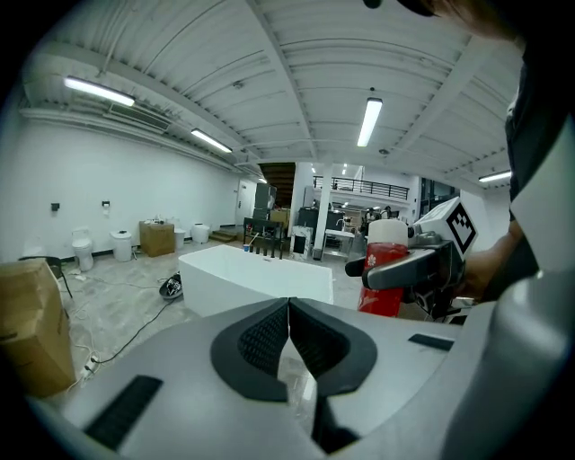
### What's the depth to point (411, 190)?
About 686 centimeters.

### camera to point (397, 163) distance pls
About 274 centimeters.

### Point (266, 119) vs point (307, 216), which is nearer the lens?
Point (266, 119).

